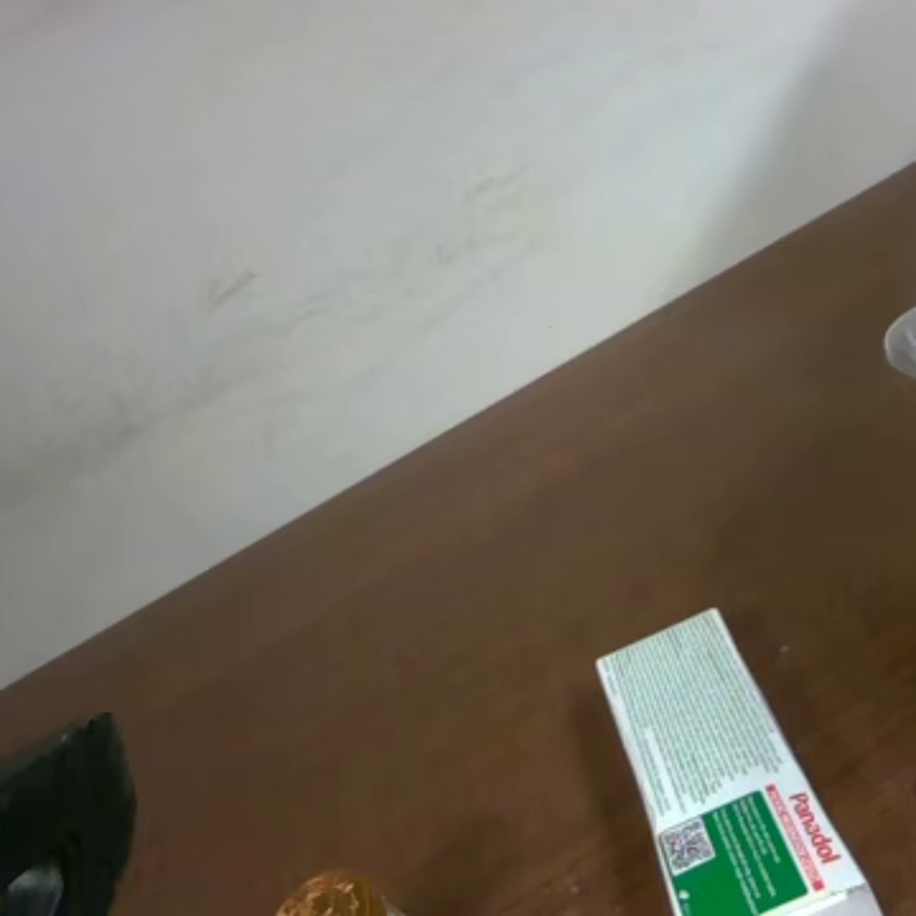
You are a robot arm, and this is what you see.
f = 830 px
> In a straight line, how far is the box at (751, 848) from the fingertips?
Around 16.5 cm.
